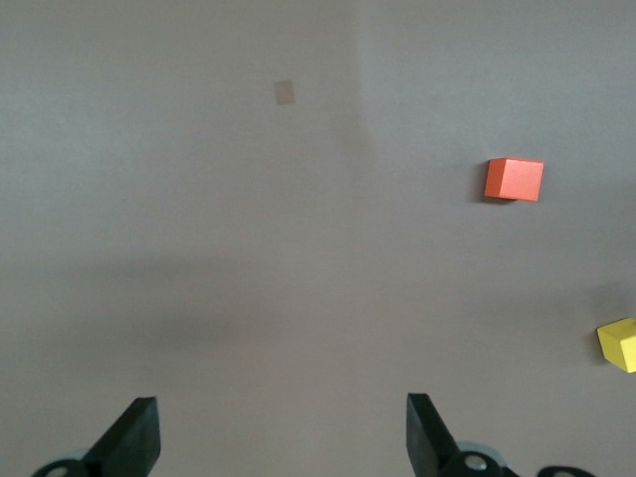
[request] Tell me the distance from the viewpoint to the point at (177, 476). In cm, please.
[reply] 61.7 centimeters.
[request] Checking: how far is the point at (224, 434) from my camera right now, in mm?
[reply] 609 millimeters.
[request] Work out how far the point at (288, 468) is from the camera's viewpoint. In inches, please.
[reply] 24.4 inches.
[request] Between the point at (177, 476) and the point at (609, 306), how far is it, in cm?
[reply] 67.5 centimeters.
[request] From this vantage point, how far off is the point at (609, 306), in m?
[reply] 0.592 meters.
